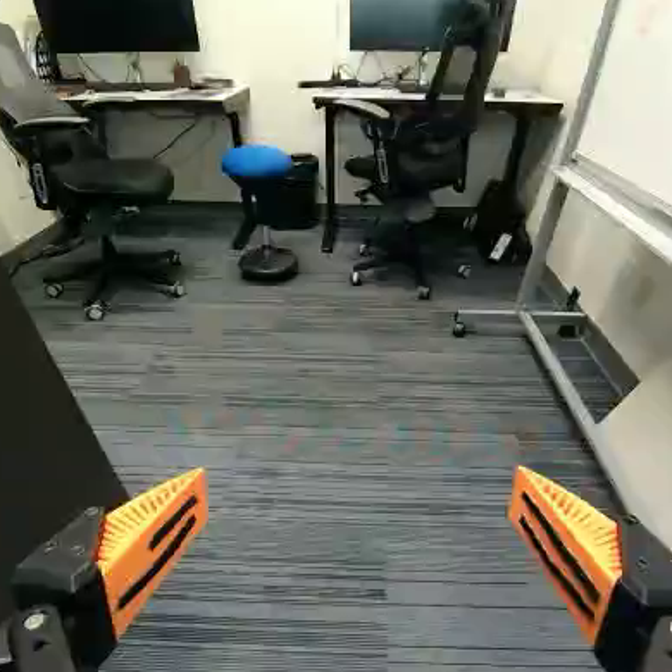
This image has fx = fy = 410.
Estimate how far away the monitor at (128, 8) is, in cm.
210.5
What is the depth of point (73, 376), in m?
1.566
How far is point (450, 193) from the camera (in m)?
2.768
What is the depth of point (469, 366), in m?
1.651
